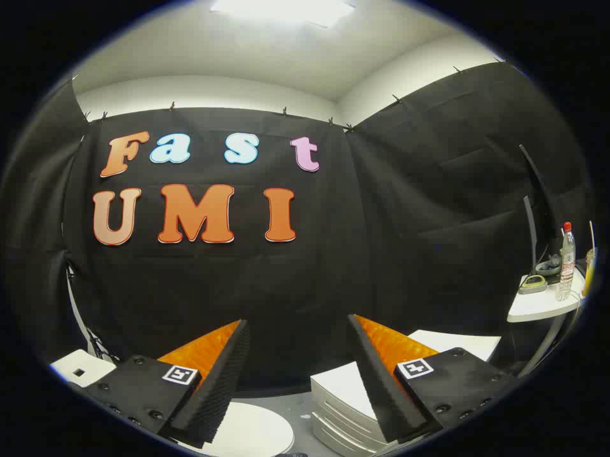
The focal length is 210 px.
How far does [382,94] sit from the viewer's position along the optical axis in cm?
175.1

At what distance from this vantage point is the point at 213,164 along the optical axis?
1.080 meters

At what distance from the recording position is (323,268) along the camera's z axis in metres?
1.197

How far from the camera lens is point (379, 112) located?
4.451 ft

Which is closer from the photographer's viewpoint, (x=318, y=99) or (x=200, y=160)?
(x=200, y=160)

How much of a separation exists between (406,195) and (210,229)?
45.81 inches

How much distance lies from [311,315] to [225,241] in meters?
0.675

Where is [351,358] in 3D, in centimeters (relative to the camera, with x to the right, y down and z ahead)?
(33.1, 102.3, 114.1)

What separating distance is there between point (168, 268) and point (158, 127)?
105.6 cm

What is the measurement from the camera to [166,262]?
871 mm

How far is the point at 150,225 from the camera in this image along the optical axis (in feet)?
2.835

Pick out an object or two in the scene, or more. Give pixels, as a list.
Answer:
- toilet lid [255,431]
- water bottle [565,260]
- small table [538,305]

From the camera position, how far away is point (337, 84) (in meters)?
2.104

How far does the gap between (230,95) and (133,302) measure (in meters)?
2.446

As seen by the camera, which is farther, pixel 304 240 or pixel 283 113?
pixel 283 113

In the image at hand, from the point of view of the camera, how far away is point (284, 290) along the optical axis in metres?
1.079

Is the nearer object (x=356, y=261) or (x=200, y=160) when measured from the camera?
(x=200, y=160)

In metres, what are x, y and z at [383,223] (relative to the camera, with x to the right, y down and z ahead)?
(0.515, -0.039, 1.300)
